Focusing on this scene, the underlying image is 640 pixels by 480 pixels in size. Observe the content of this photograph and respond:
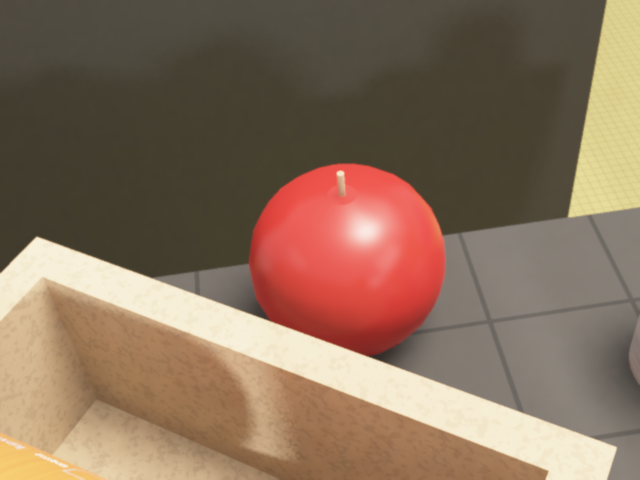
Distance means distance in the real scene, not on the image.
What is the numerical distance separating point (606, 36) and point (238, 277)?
68.51 inches

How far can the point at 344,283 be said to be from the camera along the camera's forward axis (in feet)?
1.006

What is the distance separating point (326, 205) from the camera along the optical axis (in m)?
0.316

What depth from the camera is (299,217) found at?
31.6 centimetres

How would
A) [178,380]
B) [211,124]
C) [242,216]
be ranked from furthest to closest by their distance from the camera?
[242,216] > [211,124] > [178,380]

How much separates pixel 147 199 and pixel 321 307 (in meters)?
0.478

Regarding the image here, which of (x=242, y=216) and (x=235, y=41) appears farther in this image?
(x=242, y=216)

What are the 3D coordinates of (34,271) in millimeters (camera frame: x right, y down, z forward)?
(-96, 11, 296)

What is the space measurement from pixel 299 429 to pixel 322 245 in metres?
0.065

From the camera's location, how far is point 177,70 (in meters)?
0.673

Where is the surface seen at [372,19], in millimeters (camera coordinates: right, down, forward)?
(40, -166, 664)

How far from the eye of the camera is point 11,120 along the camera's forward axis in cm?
68.6

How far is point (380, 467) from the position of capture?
27.4 cm

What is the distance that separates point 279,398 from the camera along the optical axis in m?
0.274

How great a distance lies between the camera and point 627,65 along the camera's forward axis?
6.072ft

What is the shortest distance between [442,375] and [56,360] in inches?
5.72

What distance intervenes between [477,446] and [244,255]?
23.53 inches

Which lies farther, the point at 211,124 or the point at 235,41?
the point at 211,124

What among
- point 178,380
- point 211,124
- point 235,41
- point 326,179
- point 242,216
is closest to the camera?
point 178,380

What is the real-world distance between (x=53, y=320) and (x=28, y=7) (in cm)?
38.5

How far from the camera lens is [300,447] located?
0.952ft

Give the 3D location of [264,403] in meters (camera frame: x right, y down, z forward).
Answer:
(-0.018, 0.052, 0.281)

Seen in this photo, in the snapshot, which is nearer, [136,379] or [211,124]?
[136,379]
